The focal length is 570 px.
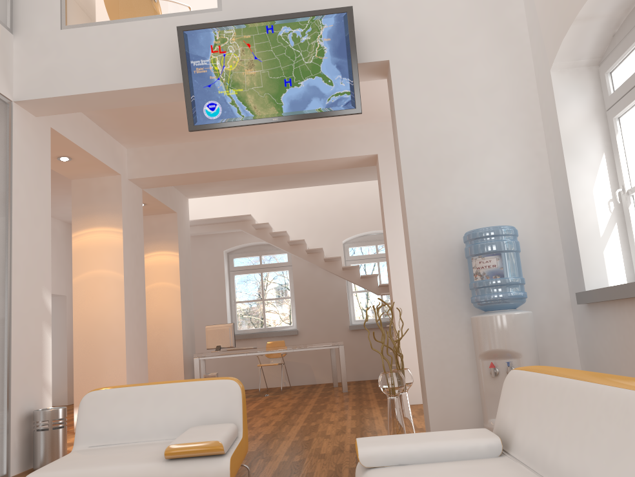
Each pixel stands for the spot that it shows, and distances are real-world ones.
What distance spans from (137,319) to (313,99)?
13.1ft

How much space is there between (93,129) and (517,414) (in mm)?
5614

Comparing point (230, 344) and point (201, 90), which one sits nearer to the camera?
point (201, 90)

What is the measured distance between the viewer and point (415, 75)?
4590 mm

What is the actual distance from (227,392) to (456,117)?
2.75 meters

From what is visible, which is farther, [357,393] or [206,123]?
[357,393]

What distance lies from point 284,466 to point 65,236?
8.50 m

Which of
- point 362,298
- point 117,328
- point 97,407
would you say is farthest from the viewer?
point 362,298

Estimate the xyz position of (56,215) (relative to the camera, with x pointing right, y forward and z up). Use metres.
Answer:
(-4.73, 10.33, 0.41)

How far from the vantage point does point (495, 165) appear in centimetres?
443

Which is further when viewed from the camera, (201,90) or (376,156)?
(376,156)

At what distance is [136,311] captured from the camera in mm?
7082

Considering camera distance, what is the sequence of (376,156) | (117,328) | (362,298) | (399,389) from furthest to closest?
1. (362,298)
2. (376,156)
3. (117,328)
4. (399,389)

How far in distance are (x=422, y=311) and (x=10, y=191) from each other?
3.43 meters

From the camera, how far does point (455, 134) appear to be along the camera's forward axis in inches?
177

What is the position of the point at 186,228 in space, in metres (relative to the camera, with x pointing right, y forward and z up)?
(-2.21, 9.67, 0.17)

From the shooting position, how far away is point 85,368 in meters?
6.64

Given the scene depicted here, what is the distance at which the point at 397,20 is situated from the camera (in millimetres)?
4678

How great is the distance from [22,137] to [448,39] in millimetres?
3662

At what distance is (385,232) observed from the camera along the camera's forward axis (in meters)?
6.93

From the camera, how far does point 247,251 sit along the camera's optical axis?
1133 cm

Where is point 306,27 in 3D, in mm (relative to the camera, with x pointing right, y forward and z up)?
(-88, 4461, 1641)

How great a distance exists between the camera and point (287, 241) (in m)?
9.81
